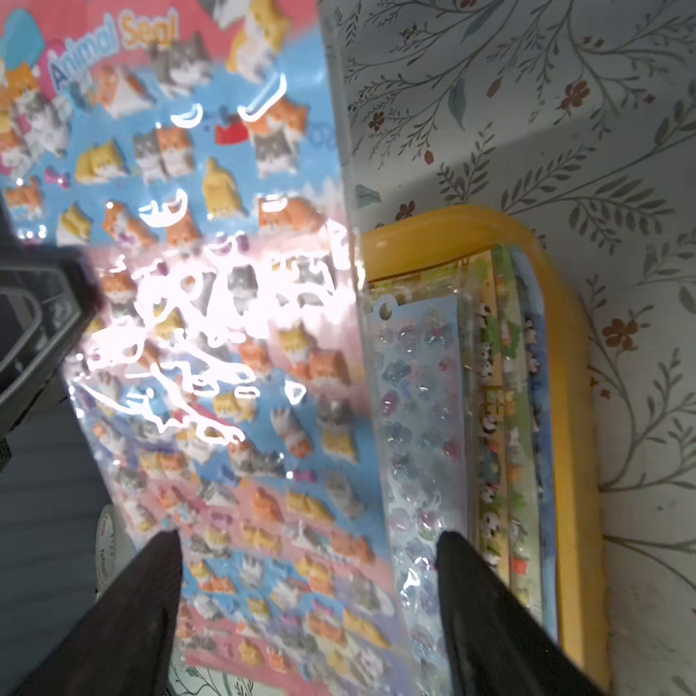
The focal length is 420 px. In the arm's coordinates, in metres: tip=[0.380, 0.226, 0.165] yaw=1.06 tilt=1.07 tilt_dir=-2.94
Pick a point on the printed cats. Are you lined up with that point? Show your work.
Printed cats: pixel (184, 212)
Spot straight below the gripper: (313, 555)
Error right in the picture ≈ -0.010 m
Error up in the picture ≈ 0.073 m
Picture right, in the arm's axes = (cos(yaw), sin(yaw)) = (cos(1.06), sin(1.06)) = (0.489, 0.872)
Picture up, in the arm's axes = (-sin(yaw), cos(yaw)) = (-0.872, 0.489)
Move = error right × picture right + error up × picture up = -0.010 × (0.489, 0.872) + 0.073 × (-0.872, 0.489) = (-0.069, 0.027) m
Target = tip + move = (0.380, 0.226) + (-0.069, 0.027) = (0.311, 0.253) m
Length of the move = √((-0.069)² + 0.027²) = 0.074 m
Lined up (within 0.02 m)? 0.074 ≥ 0.02, so no
